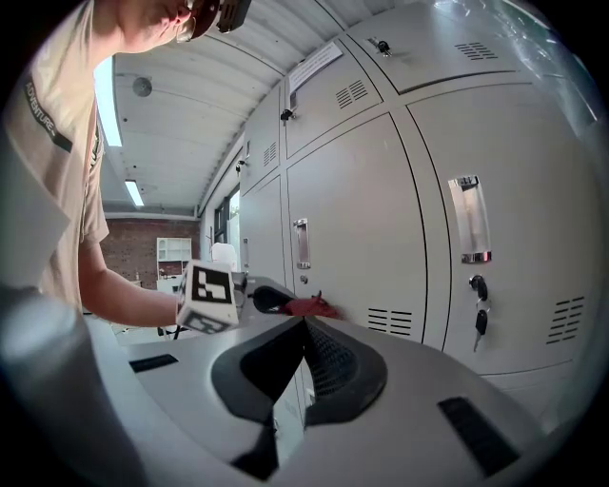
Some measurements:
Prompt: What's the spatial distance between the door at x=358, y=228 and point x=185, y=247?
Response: 468.9 cm

